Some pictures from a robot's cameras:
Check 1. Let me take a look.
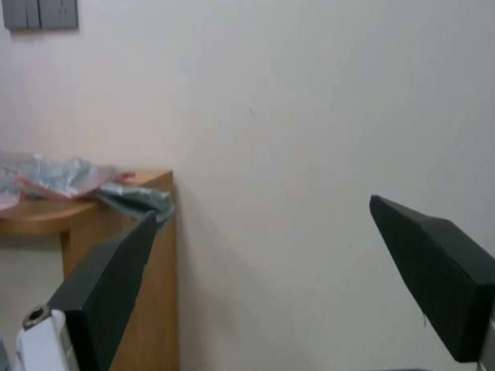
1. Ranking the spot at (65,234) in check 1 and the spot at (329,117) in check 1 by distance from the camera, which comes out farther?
spot at (329,117) in check 1
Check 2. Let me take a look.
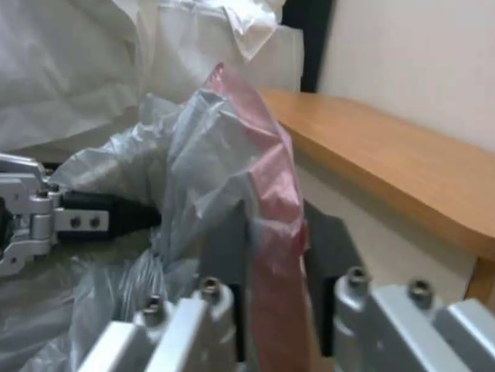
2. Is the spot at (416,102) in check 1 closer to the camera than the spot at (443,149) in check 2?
Nope.
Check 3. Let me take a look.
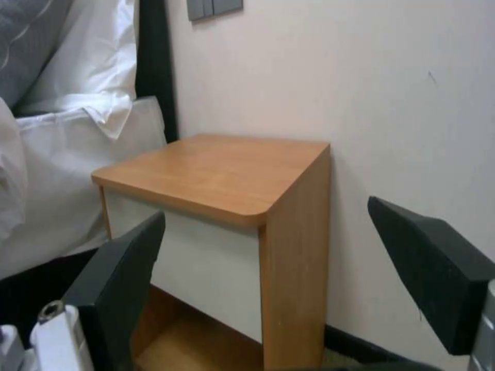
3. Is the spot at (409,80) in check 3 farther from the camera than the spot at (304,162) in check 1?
Nope.
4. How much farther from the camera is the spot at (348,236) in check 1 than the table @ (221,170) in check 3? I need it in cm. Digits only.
12.8
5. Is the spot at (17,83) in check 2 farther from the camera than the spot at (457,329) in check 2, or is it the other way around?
spot at (17,83) in check 2
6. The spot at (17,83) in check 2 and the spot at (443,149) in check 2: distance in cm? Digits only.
55.4
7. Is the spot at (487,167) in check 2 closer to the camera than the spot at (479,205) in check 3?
Yep.
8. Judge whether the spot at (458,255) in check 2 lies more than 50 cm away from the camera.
Nope.
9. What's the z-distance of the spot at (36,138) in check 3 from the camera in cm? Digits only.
48.8
